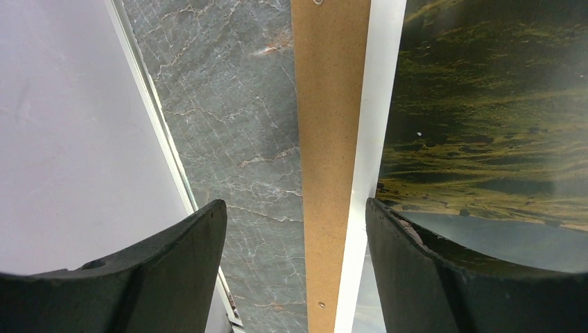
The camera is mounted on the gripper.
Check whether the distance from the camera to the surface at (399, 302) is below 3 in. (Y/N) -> N
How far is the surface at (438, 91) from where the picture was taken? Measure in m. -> The depth is 0.11 m.
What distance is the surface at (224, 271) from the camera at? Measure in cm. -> 26 cm.
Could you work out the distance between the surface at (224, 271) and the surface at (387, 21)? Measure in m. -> That's roughly 0.23 m.
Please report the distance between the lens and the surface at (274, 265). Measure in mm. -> 222 mm, roughly.
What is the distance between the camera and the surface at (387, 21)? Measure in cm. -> Maybe 11 cm.
